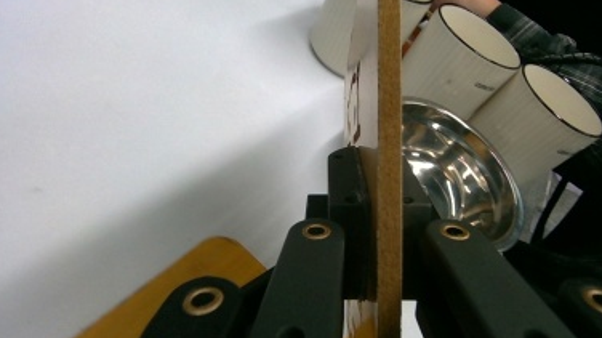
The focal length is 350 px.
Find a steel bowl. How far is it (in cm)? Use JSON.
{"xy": [458, 167], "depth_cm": 29.9}
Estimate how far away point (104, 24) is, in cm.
26.0
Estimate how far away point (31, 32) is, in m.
0.23
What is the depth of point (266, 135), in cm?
26.3
